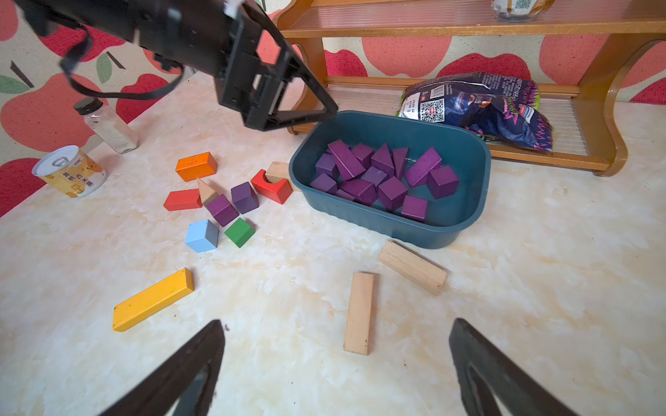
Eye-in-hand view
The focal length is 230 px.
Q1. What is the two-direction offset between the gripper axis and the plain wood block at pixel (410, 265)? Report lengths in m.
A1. 0.087 metres right, then 0.098 metres down.

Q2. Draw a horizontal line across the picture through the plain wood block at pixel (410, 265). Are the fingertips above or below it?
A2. Below.

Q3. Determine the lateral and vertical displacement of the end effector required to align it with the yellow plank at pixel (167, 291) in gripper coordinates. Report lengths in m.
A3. 0.215 metres left, then 0.142 metres down.

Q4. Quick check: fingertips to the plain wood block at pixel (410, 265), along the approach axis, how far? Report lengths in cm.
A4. 15.1 centimetres.

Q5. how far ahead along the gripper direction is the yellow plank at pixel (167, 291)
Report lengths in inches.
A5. 6.0 inches.

